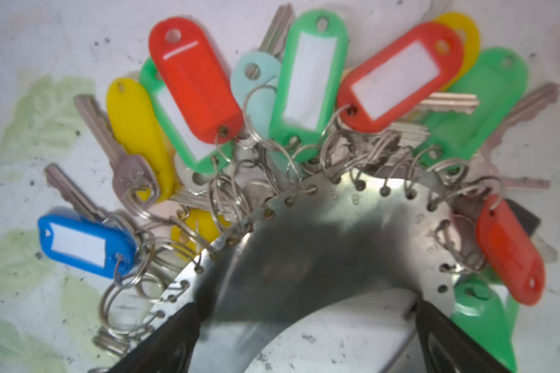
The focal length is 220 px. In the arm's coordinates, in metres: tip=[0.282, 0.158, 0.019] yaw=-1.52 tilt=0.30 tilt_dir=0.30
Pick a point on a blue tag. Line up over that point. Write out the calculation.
Blue tag: pixel (79, 243)
Spot straight below the gripper: (305, 310)
Offset right in the picture ≈ -0.106 m
Offset up in the picture ≈ 0.025 m
Picture right, in the arm's axes = (cos(yaw), sin(yaw)) = (cos(-1.52), sin(-1.52)) = (0.051, -0.999)
Picture up, in the arm's axes = (-sin(yaw), cos(yaw)) = (0.999, 0.051)
Move = offset right · picture right + offset up · picture up = -0.106 · (0.051, -0.999) + 0.025 · (0.999, 0.051) = (0.020, 0.107) m
Goal = tip + move = (0.282, 0.158) + (0.020, 0.107) = (0.302, 0.265) m
Distance to move = √(0.020² + 0.107²) = 0.109 m
Lined up before moving (within 0.02 m)? 0.109 ≥ 0.02, so no
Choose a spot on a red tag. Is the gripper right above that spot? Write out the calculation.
Red tag: pixel (504, 241)
Spot straight below the gripper: (305, 310)
Offset right in the picture ≈ 0.072 m
Offset up in the picture ≈ 0.035 m
Picture right, in the arm's axes = (cos(yaw), sin(yaw)) = (cos(-1.52), sin(-1.52)) = (0.051, -0.999)
Picture up, in the arm's axes = (-sin(yaw), cos(yaw)) = (0.999, 0.051)
Move = offset right · picture right + offset up · picture up = 0.072 · (0.051, -0.999) + 0.035 · (0.999, 0.051) = (0.039, -0.070) m
Goal = tip + move = (0.282, 0.158) + (0.039, -0.070) = (0.321, 0.088) m
Distance to move = √(0.039² + (-0.070)²) = 0.080 m
Lined up (within 0.02 m)? 0.080 ≥ 0.02, so no
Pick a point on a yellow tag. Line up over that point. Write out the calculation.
Yellow tag: pixel (136, 127)
Spot straight below the gripper: (305, 310)
Offset right in the picture ≈ -0.072 m
Offset up in the picture ≈ 0.074 m
Picture right, in the arm's axes = (cos(yaw), sin(yaw)) = (cos(-1.52), sin(-1.52)) = (0.051, -0.999)
Picture up, in the arm's axes = (-sin(yaw), cos(yaw)) = (0.999, 0.051)
Move = offset right · picture right + offset up · picture up = -0.072 · (0.051, -0.999) + 0.074 · (0.999, 0.051) = (0.070, 0.076) m
Goal = tip + move = (0.282, 0.158) + (0.070, 0.076) = (0.352, 0.234) m
Distance to move = √(0.070² + 0.076²) = 0.103 m
Lined up before moving (within 0.02 m)? 0.103 ≥ 0.02, so no
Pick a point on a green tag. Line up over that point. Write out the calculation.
Green tag: pixel (317, 41)
Spot straight below the gripper: (305, 310)
Offset right in the picture ≈ 0.004 m
Offset up in the picture ≈ 0.101 m
Picture right, in the arm's axes = (cos(yaw), sin(yaw)) = (cos(-1.52), sin(-1.52)) = (0.051, -0.999)
Picture up, in the arm's axes = (-sin(yaw), cos(yaw)) = (0.999, 0.051)
Move = offset right · picture right + offset up · picture up = 0.004 · (0.051, -0.999) + 0.101 · (0.999, 0.051) = (0.101, 0.001) m
Goal = tip + move = (0.282, 0.158) + (0.101, 0.001) = (0.383, 0.159) m
Distance to move = √(0.101² + 0.001²) = 0.101 m
Lined up before moving (within 0.02 m)? 0.101 ≥ 0.02, so no
